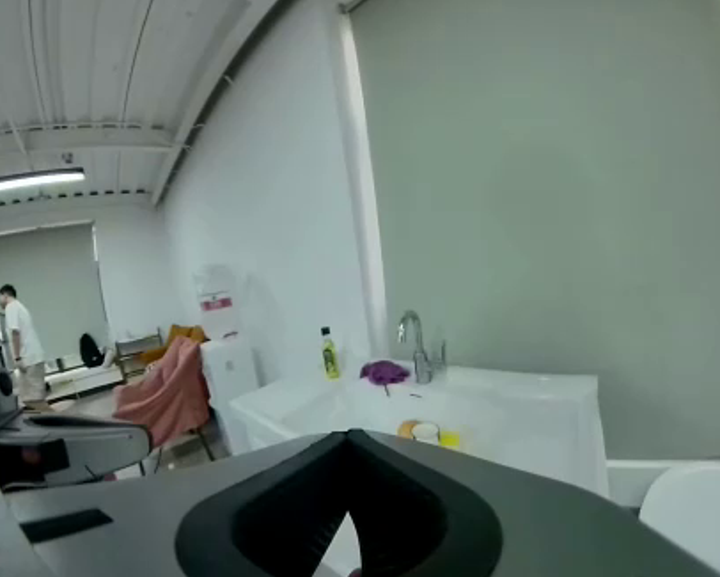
The range from the camera to the surface at (116,398) is 1348 millimetres.
The range from the camera to the cup at (424,432) is 658 millimetres.
The range from the camera to the surface at (396,194) is 1062 millimetres.
The range from the camera to the surface at (181,237) is 2523 millimetres.
The range from the camera to the surface at (353,194) is 1036 millimetres.
The range from the camera to the surface at (139,180) is 2669 millimetres.
